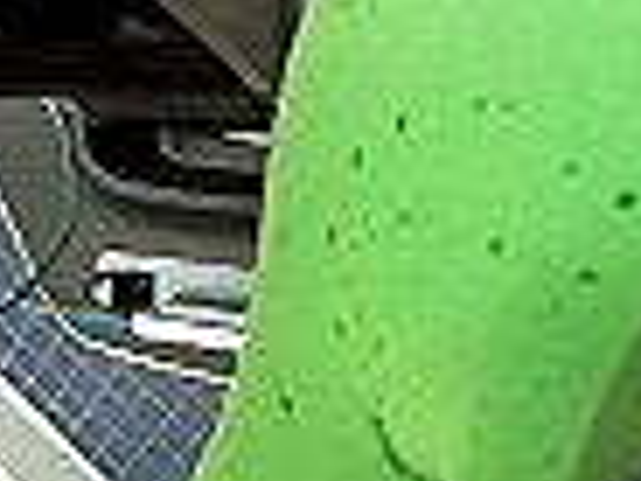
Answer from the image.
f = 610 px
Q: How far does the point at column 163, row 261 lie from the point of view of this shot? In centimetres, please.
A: The depth is 47.1 centimetres.
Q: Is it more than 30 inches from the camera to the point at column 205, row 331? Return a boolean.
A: false
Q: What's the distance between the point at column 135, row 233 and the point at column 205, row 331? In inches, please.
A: Just about 3.8 inches.
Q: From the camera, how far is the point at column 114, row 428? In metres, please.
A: Depth: 0.952 metres.
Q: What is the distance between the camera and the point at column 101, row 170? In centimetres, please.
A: The point at column 101, row 170 sits about 44.6 centimetres away.
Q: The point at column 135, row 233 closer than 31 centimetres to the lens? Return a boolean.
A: false
